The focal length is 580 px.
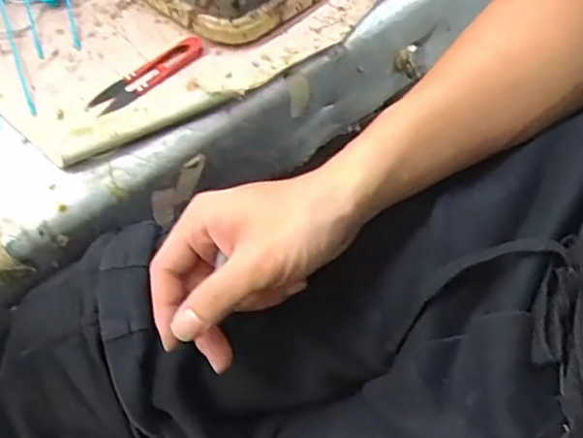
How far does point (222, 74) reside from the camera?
1.512 feet

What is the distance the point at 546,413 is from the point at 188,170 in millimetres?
293

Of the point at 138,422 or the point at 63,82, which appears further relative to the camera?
the point at 63,82

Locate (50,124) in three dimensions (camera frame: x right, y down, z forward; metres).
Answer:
(-0.180, -0.071, 0.432)

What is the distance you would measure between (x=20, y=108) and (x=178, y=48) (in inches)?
5.11

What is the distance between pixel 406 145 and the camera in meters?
0.344

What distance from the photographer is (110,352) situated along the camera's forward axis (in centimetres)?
34.9

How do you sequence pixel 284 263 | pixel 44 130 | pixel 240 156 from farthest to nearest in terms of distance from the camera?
1. pixel 240 156
2. pixel 44 130
3. pixel 284 263

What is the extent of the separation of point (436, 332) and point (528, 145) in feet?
0.460

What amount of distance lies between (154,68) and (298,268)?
0.235 metres

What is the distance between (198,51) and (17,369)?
10.78 inches

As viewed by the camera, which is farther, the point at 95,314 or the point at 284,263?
the point at 95,314

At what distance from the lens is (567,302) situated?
322 millimetres

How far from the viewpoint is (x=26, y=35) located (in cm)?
48.9

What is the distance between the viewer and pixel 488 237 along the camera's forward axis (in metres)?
0.352

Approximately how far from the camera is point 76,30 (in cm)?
49.0

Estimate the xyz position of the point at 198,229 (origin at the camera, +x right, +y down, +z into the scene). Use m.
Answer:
(-0.053, 0.006, 0.325)

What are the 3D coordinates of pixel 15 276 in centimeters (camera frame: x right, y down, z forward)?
(-18.9, 4.0, 39.6)

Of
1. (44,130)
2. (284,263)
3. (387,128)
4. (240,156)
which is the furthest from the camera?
(240,156)

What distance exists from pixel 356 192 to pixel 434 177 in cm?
6.1

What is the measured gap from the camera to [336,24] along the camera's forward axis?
489mm

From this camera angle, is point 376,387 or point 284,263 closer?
point 284,263

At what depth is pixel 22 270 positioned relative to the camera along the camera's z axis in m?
0.396
